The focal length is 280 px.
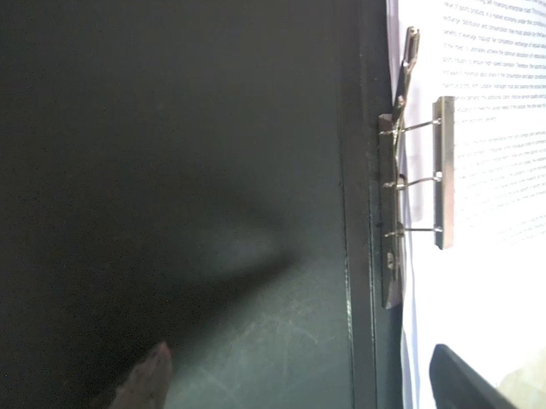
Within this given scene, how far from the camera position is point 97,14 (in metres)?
0.09

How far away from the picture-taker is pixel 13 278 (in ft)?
0.29

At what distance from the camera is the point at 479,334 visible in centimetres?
19.2

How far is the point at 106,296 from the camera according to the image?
0.319 feet

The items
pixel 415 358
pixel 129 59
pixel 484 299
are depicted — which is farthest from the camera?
pixel 484 299

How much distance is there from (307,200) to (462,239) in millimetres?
118

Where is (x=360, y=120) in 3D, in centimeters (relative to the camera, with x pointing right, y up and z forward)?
(4.1, 3.7, 12.9)

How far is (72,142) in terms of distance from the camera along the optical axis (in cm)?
8.9

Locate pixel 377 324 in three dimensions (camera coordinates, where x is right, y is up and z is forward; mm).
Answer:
(57, -61, 149)

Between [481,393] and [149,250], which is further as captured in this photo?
[149,250]

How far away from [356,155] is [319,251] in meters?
0.05

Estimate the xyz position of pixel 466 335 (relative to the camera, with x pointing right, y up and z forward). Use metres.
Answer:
(0.134, -0.085, 0.184)

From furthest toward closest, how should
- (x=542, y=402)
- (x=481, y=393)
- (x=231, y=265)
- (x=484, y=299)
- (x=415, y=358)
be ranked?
(x=542, y=402), (x=484, y=299), (x=415, y=358), (x=231, y=265), (x=481, y=393)

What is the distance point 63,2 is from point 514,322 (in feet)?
1.04

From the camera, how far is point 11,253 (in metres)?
0.09

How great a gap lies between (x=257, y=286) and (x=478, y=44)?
178 mm

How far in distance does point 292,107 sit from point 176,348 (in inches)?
3.79

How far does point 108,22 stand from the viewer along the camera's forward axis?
8.8 cm

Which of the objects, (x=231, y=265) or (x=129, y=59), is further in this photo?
(x=231, y=265)

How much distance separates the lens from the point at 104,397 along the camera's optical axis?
7.6 centimetres

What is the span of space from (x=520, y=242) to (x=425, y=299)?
110 mm

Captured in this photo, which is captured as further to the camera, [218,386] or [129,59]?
[218,386]

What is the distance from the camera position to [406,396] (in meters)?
0.17
